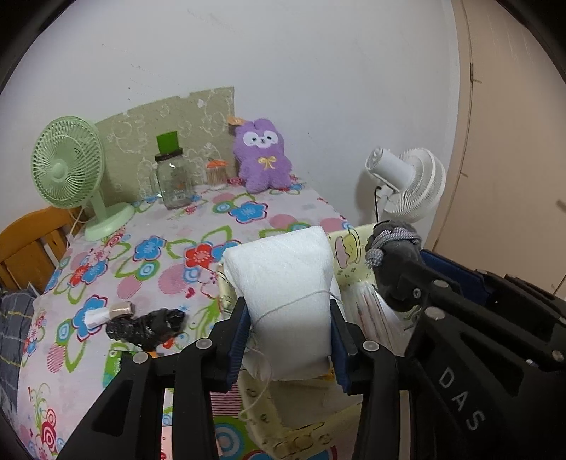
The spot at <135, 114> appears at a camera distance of 40.8 cm.
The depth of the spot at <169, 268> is 31.8 cm.
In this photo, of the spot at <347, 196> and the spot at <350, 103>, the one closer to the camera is the spot at <350, 103>.
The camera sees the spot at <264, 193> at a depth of 52.5 cm.
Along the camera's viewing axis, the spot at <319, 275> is 11.3 cm out.
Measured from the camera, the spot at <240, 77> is 45.8 cm away.
